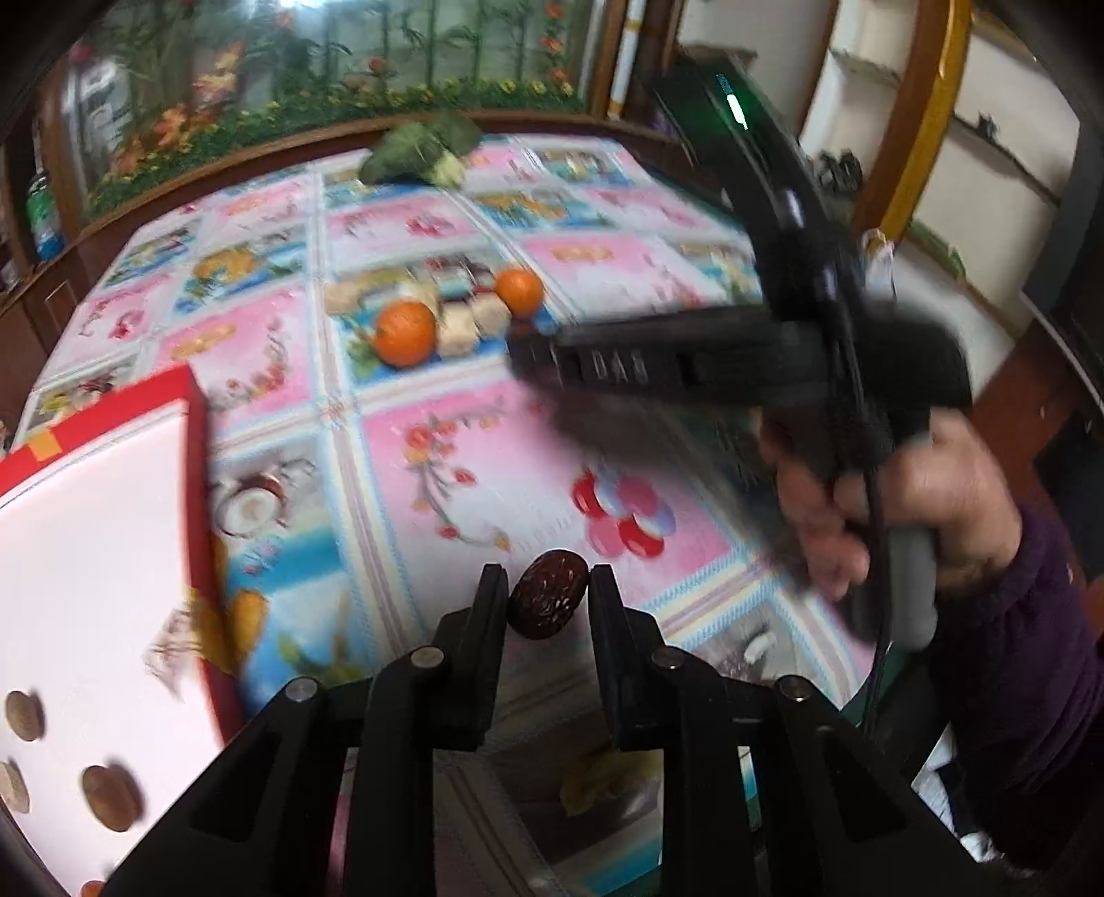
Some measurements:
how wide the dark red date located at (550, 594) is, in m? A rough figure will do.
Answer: 0.02 m.
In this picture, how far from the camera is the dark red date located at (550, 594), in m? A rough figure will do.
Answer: 0.11 m.
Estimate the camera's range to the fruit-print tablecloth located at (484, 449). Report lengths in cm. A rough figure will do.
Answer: 18 cm.
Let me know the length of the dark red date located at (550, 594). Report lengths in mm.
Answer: 29 mm.
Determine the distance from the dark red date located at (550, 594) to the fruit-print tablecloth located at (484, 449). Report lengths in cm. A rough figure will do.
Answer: 8 cm.
